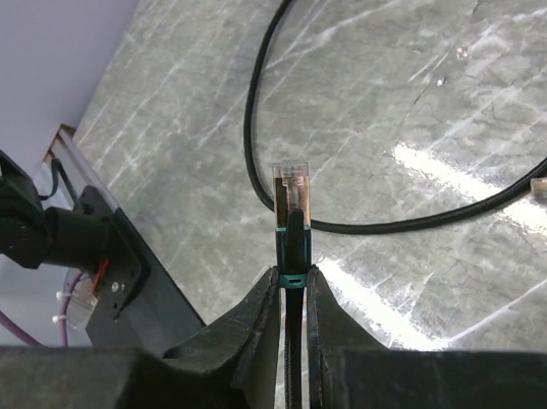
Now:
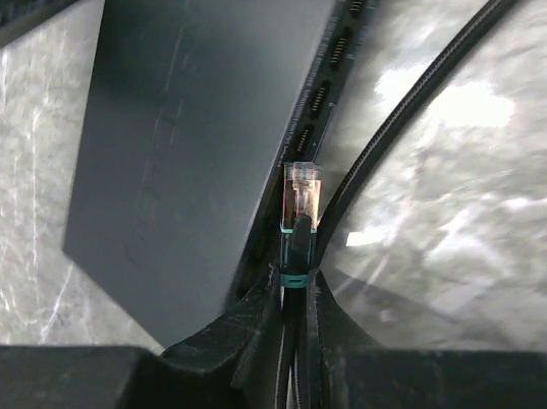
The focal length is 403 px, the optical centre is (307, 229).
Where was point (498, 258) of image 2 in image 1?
[505, 44]
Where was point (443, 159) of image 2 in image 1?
[488, 3]
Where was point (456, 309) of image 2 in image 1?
[479, 71]
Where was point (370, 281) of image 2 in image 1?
[436, 66]
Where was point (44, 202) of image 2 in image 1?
[239, 60]
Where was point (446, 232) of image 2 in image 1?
[482, 36]
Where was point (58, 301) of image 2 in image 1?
[223, 118]
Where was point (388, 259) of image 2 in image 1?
[448, 54]
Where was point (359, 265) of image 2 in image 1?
[432, 59]
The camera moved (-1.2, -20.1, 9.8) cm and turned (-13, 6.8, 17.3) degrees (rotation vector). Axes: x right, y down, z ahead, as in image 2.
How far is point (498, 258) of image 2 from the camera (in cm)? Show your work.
In image 1: (505, 44)
Lens distortion: small
Without the rotation = (505, 44) rotated by (13, -6.8, -17.3) degrees = (391, -121)
Parallax in y = -121 - 258 = -379 px
Pixels from centre = -121 - 229 = -350 px
Depth = (focal length * move down - pixels from centre * move ahead) / parallax = (403 * (-20.1) - (-350) * 9.8) / (-379) = (-8100.3 - (-3430)) / (-379) = -4670.3 / (-379) = 12.3 cm
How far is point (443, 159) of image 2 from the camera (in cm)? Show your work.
In image 1: (488, 3)
Lens distortion: small
Without the rotation = (488, 3) rotated by (13, -6.8, -17.3) degrees = (362, -170)
Parallax in y = -170 - 159 = -329 px
Pixels from centre = -170 - 229 = -399 px
Depth = (focal length * move down - pixels from centre * move ahead) / parallax = (403 * (-20.1) - (-399) * 9.8) / (-329) = (-8100.3 - (-3910.2)) / (-329) = -4190.1 / (-329) = 12.7 cm
